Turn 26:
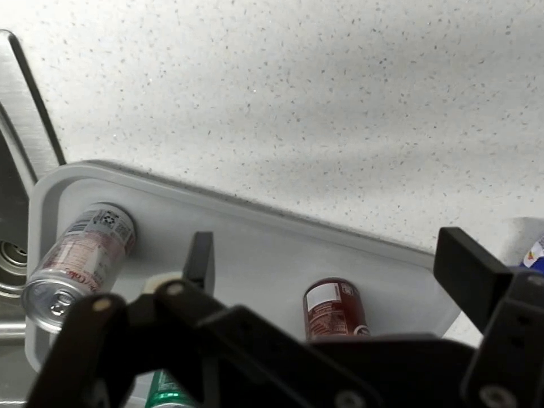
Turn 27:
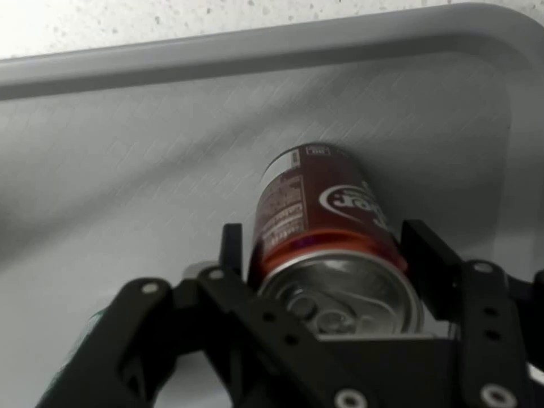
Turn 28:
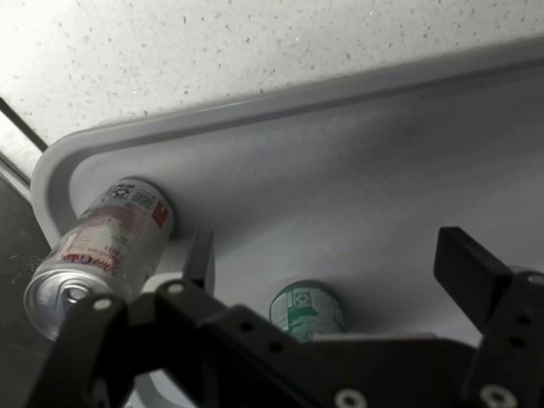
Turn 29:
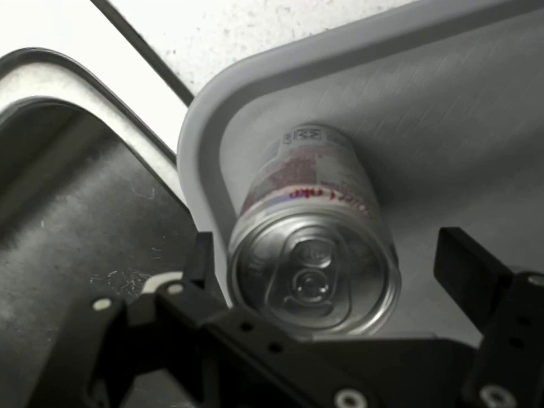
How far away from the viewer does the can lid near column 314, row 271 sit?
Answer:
130 millimeters
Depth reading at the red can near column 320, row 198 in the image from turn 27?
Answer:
151 millimeters
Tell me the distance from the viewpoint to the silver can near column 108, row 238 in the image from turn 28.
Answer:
217 millimeters
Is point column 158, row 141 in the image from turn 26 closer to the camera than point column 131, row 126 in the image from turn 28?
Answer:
no
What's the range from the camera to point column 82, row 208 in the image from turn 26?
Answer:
371 millimeters
